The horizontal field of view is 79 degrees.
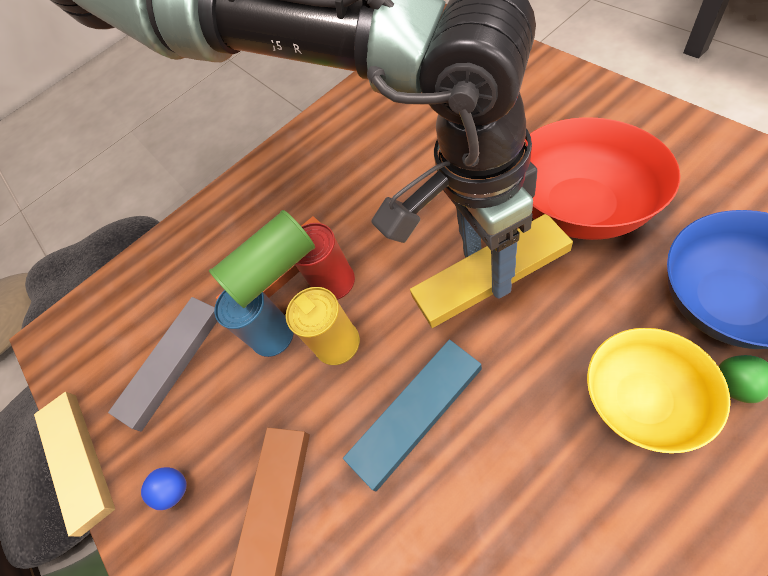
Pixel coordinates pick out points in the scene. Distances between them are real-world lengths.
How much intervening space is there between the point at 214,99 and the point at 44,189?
883mm

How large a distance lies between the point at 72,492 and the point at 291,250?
14.64 inches

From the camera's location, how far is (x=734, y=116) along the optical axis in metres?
1.55

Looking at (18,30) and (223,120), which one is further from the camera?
(18,30)

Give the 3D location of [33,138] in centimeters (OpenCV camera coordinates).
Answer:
(-178.4, -76.1, 236.1)

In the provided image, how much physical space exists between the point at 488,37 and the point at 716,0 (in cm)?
184.9

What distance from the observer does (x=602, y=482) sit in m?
0.43

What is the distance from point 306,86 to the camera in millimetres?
2100

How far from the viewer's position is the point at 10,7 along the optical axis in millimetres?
2271

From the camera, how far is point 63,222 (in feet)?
6.57

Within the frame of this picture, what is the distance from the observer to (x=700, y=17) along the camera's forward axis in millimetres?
1600

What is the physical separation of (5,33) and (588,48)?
9.058 feet

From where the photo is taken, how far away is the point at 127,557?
0.49 meters

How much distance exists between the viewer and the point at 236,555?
45.4 cm

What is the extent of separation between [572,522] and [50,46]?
318.9 cm

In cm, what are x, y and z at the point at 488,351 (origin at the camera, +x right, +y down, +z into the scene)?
(11.7, 7.1, 51.7)

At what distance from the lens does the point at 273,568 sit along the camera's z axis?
44.2cm

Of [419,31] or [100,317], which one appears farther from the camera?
[100,317]

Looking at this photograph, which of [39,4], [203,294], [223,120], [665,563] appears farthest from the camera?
[39,4]

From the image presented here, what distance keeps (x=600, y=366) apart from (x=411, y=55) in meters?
0.36

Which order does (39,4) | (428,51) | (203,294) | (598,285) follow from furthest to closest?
(39,4), (203,294), (598,285), (428,51)

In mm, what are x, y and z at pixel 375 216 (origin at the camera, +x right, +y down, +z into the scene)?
(-6, -53, 343)

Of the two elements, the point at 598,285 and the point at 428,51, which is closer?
the point at 428,51
